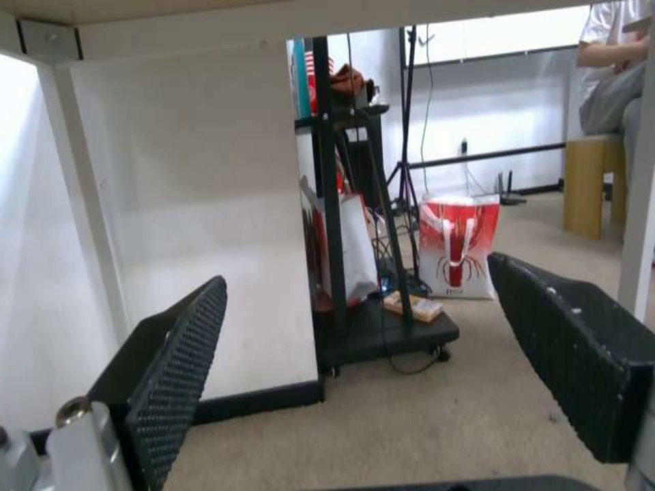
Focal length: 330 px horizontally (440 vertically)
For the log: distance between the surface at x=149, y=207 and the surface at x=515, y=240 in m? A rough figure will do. ~1.9 m
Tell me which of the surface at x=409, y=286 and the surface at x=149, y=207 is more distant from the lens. the surface at x=409, y=286
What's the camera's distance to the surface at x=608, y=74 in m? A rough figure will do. ~1.7 m
